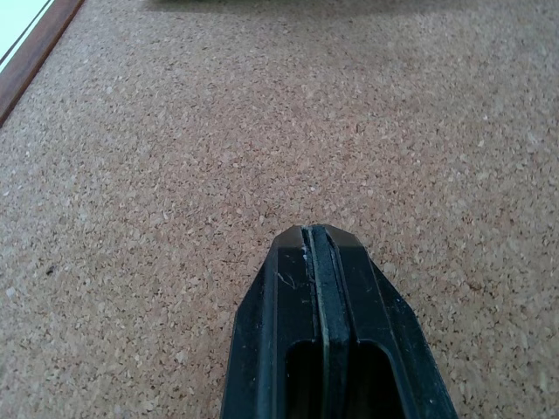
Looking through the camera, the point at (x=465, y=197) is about 112 mm away.
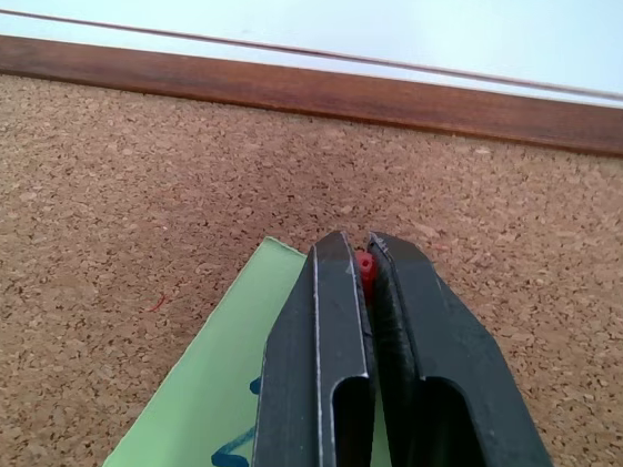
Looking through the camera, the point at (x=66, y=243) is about 113 mm away.
